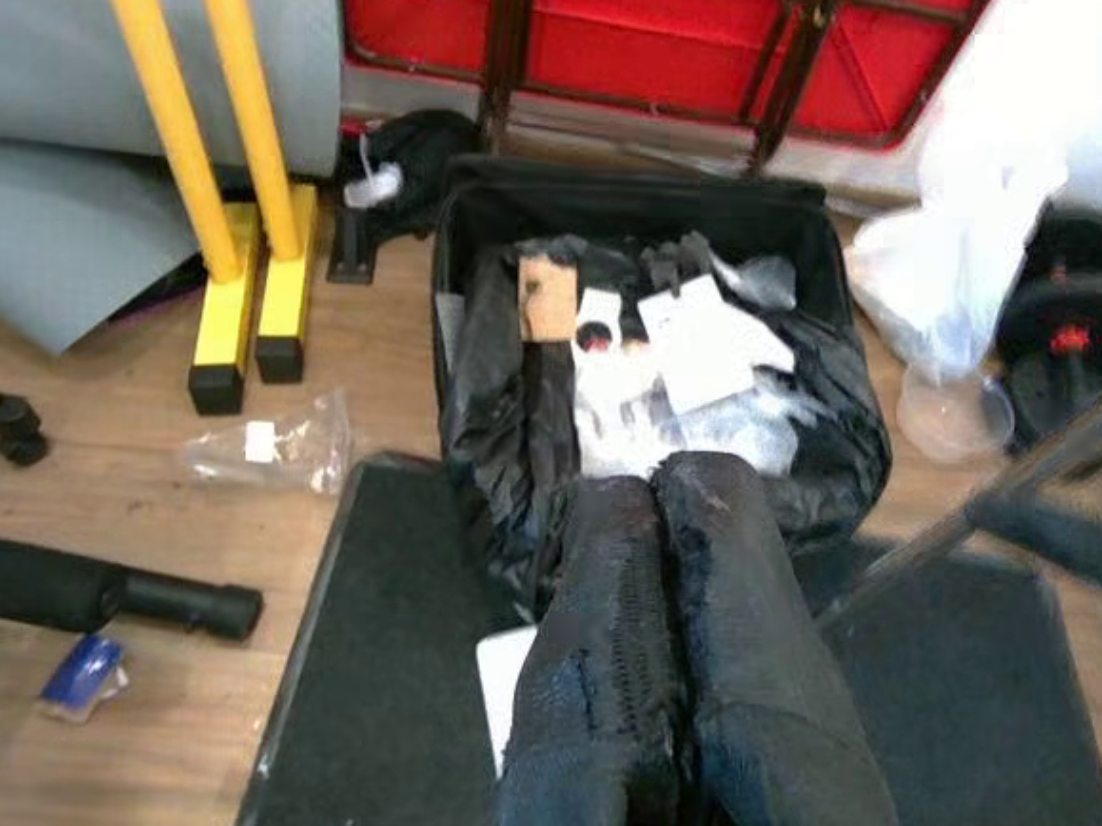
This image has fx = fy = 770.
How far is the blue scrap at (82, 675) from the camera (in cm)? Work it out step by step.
Physical span ≈ 5.9 cm
Endpoints: (65, 658), (107, 700)
Apparent span = √((107 - 65)² + (700 - 658)²) = 59 px
Depth = focal length × physical span / apparent span = 770 × 5.9 / 59 = 77.0 cm
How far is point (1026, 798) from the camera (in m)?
0.875
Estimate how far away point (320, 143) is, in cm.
94.6
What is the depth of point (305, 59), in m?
0.878
